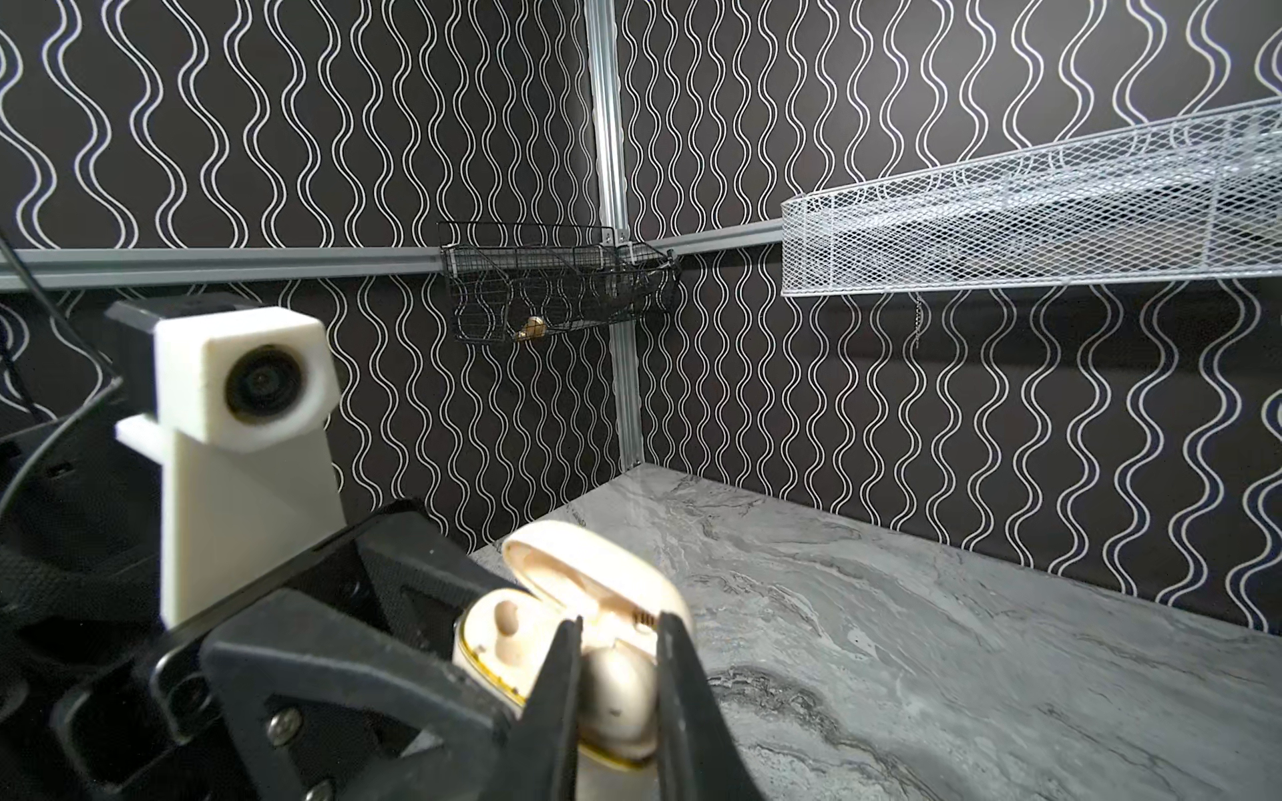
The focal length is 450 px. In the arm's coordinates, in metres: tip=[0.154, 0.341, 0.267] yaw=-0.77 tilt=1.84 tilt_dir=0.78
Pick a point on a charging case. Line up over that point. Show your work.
Charging case: pixel (585, 579)
Going straight down, the gripper lands at: (612, 644)
Offset right in the picture ≈ -0.006 m
Offset up in the picture ≈ 0.015 m
Picture right, in the arm's axes = (cos(yaw), sin(yaw)) = (cos(-0.77), sin(-0.77)) = (0.718, -0.696)
Picture up, in the arm's axes = (-sin(yaw), cos(yaw)) = (0.696, 0.718)
Move = offset right × picture right + offset up × picture up = -0.006 × (0.718, -0.696) + 0.015 × (0.696, 0.718) = (0.006, 0.015) m
Goal = tip + move = (0.154, 0.341) + (0.006, 0.015) = (0.160, 0.356) m
Distance to move = √(0.006² + 0.015²) = 0.016 m
Lined up to begin with (within 0.02 m)? 0.016 < 0.02, so yes
